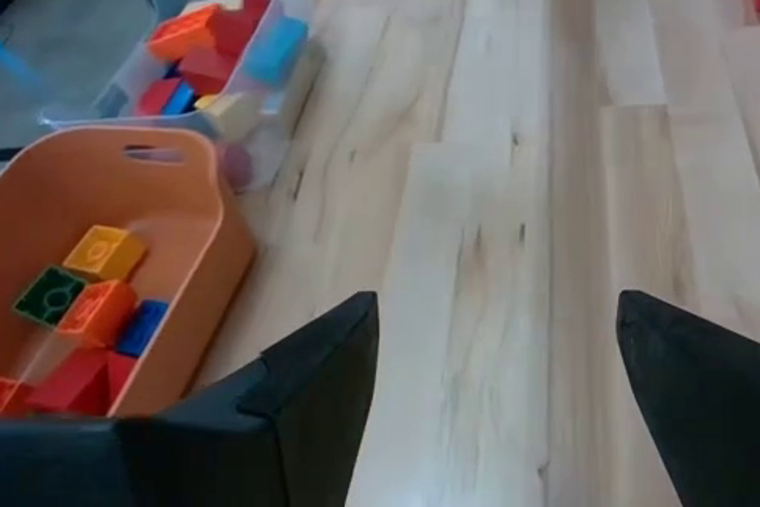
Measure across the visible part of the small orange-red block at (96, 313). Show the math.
True size ≈ 3.3 cm
Endpoints: (83, 338), (115, 281)
Size in the image = sqrt((115 - 83)^2 + (338 - 281)^2) = 65 px
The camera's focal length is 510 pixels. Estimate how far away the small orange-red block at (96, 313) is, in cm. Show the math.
Depth = focal length * true size / size in the image = 510 * 3.3 / 65 = 25.9 cm
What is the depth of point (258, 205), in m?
0.360
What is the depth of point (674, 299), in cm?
26.6
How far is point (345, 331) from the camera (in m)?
0.084
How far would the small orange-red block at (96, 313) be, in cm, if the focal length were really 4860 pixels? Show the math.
Depth = focal length * true size / size in the image = 4860 * 3.3 / 65 = 246.7 cm
